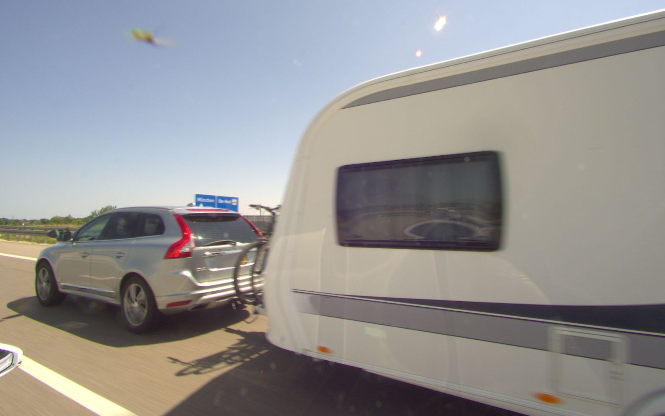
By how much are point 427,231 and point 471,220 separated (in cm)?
29

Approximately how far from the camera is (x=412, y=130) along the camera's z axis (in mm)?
2428

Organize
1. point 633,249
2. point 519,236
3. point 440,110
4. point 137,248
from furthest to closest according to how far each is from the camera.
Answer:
point 137,248
point 440,110
point 519,236
point 633,249

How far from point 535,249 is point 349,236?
1.74m

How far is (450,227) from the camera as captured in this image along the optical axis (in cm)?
230

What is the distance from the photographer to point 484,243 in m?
2.27

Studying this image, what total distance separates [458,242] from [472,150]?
0.56 m

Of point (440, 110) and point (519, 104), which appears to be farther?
point (440, 110)

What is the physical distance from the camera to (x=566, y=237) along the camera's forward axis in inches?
81.4

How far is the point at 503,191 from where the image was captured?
7.26 ft

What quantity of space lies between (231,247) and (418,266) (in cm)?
224

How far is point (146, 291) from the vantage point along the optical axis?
4.46 meters

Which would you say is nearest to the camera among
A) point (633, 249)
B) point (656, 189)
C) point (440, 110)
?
point (656, 189)

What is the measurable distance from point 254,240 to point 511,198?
2.69m

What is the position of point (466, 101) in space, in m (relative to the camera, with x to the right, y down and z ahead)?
(0.86, -0.66, 2.27)

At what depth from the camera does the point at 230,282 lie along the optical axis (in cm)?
370

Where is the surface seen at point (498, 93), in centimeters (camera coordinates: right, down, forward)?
(102, -68, 217)

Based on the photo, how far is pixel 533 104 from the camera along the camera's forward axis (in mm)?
2094

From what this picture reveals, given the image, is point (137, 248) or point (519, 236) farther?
point (137, 248)

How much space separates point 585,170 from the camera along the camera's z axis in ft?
6.60

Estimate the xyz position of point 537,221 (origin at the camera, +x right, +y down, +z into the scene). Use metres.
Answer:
(1.24, 0.08, 2.13)

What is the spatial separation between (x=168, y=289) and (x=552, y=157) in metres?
4.02

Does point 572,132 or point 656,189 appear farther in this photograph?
point 572,132
